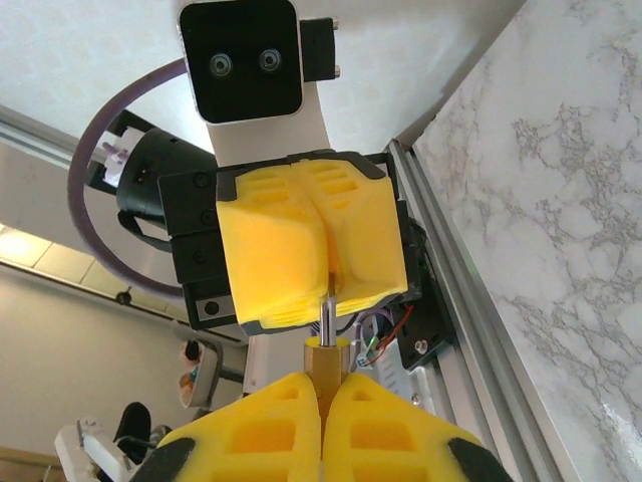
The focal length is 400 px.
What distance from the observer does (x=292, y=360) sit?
2.273ft

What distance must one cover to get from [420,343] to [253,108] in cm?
31.3

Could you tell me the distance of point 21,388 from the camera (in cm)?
254.2

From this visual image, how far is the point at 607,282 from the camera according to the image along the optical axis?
26.7 centimetres

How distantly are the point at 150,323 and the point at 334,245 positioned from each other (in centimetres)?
348.8

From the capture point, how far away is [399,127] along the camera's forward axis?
67.0 cm

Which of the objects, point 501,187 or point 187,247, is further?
point 501,187

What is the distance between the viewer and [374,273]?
0.310ft

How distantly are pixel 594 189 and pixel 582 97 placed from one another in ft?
0.330

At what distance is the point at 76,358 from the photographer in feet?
9.185

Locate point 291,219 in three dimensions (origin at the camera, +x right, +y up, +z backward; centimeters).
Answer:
(-0.7, 0.6, -9.1)

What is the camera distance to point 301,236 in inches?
3.47

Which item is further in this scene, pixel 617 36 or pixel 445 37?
pixel 445 37

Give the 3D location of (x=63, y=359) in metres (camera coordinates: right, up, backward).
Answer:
(-1.813, -0.815, -2.758)

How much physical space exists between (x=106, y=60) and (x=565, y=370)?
2.273 feet

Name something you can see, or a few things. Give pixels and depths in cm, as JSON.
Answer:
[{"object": "silver key", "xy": [326, 316], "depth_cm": 9.0}, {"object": "brass lock", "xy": [328, 359], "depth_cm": 8.6}]

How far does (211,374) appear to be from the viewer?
1.796 metres

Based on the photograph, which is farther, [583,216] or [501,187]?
[501,187]
